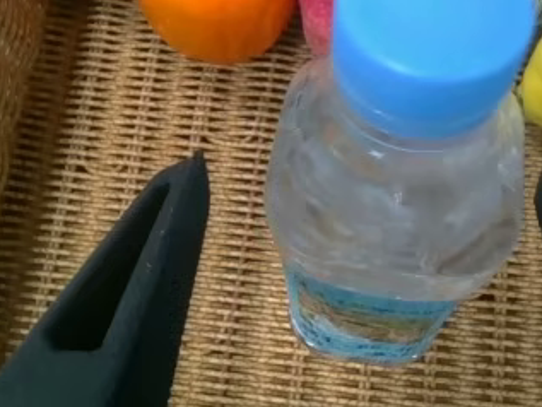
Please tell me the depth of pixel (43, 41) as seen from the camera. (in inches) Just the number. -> 11.4
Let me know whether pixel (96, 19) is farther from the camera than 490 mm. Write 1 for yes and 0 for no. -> 0
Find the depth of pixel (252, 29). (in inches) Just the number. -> 9.5
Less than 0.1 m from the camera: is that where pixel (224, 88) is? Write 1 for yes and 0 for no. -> 0
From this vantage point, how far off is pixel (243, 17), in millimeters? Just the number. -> 234
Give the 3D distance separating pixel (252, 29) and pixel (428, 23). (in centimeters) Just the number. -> 16.7
